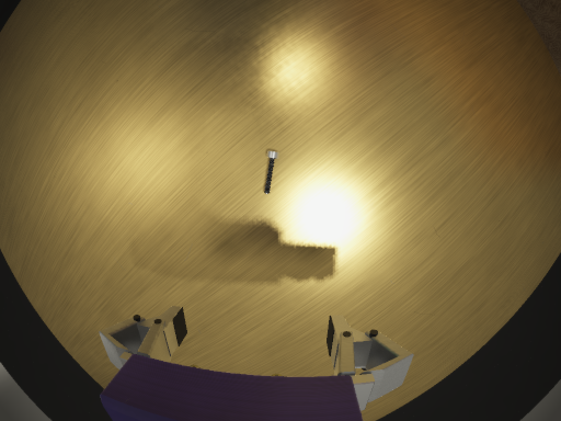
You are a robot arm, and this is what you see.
Next, the distance between pixel <173, 304> and the bolt at <271, 169>. -> I'd say 16.3 centimetres.
How far away does the bolt at <271, 169> sit from the point where this was shot? -> 19.1 centimetres or so.
How far do you reckon pixel <521, 239> is from pixel <233, 315>? -> About 34.8 centimetres apart.
i need the depth for pixel <445, 313> -> About 21.9 centimetres from the camera.
Camera distance of pixel <233, 315>? -> Roughly 22.1 centimetres from the viewpoint.
What's the distance to pixel <220, 197> from the camera position? -> Roughly 20.2 centimetres.
Pick the nearer of pixel <356, 138> and pixel <173, 304>. -> The closer one is pixel <356, 138>.
